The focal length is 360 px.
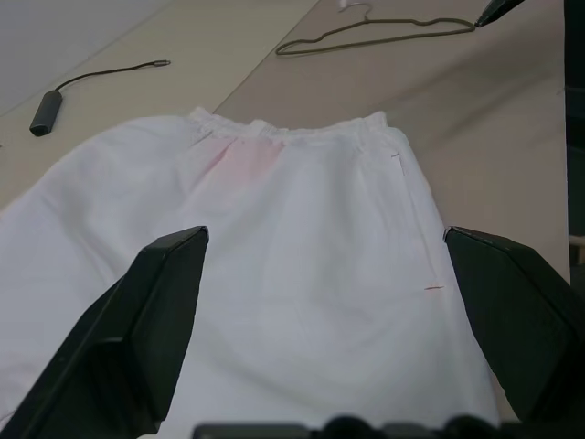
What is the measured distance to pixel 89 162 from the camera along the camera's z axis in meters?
0.419

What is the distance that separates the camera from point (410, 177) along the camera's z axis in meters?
0.332

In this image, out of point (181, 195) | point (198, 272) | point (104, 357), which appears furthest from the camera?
point (181, 195)

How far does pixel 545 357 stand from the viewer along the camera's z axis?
6.5 centimetres

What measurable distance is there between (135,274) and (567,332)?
79 millimetres

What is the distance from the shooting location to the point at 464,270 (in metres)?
0.096

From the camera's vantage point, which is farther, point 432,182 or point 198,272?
point 432,182

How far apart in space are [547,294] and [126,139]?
459mm

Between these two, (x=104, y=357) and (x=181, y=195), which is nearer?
(x=104, y=357)

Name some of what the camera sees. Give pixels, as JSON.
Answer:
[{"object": "thin olive-grey wire hanger", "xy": [384, 37]}]

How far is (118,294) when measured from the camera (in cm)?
6.7

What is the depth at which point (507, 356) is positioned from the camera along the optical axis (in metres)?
0.076

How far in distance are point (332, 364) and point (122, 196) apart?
0.290 metres

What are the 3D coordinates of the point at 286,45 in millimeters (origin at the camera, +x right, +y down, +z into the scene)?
(-8, -294, 611)

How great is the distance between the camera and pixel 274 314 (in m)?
0.276

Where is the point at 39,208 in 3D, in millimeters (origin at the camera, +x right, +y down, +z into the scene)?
(-261, -12, 375)

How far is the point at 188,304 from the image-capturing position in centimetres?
8.8

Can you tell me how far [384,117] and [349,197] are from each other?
0.120 m
